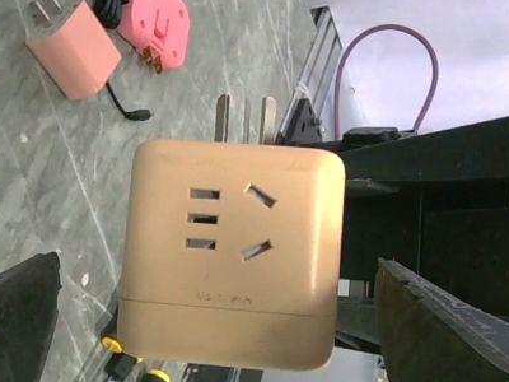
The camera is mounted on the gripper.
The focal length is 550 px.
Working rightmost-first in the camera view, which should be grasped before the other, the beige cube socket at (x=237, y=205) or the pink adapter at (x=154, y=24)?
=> the beige cube socket
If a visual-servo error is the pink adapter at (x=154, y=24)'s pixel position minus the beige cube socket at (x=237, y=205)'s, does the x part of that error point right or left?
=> left
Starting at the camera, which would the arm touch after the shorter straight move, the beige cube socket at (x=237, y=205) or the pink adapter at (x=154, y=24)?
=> the beige cube socket
